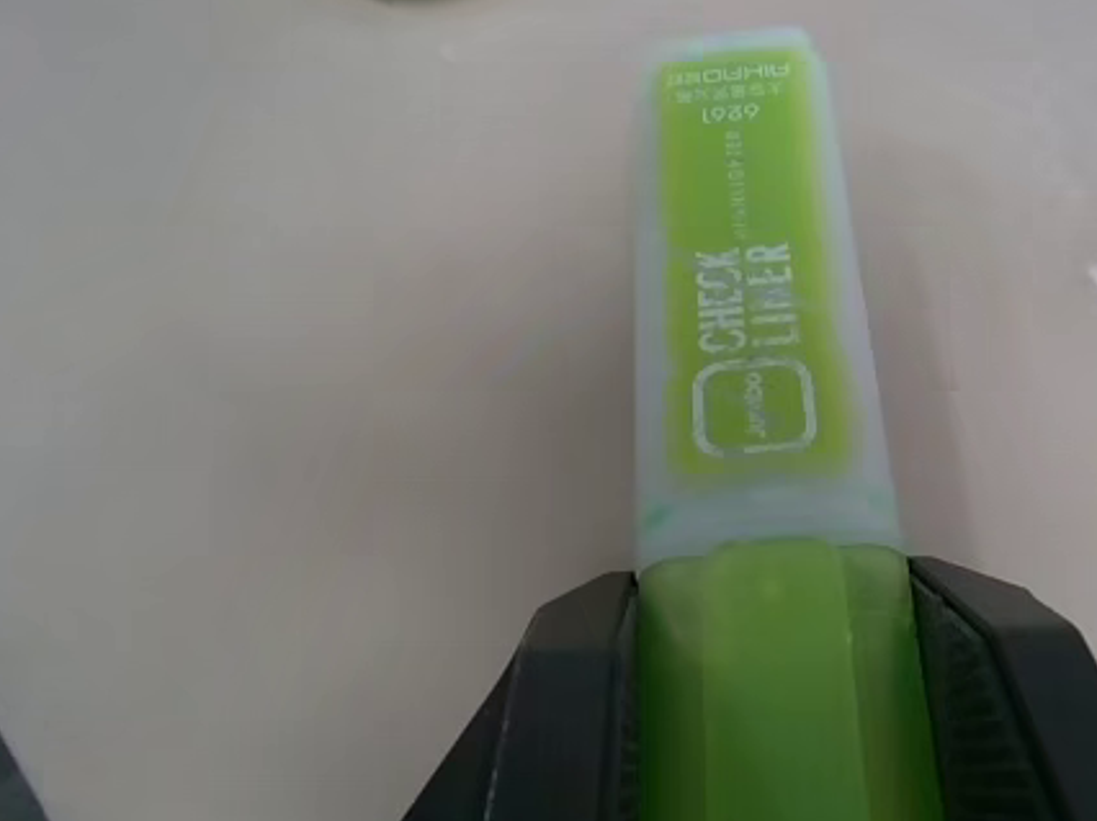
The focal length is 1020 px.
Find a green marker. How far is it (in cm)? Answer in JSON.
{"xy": [791, 817], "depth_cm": 7.6}
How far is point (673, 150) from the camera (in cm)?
11.3
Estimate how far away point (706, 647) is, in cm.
8.4
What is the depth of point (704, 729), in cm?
8.1
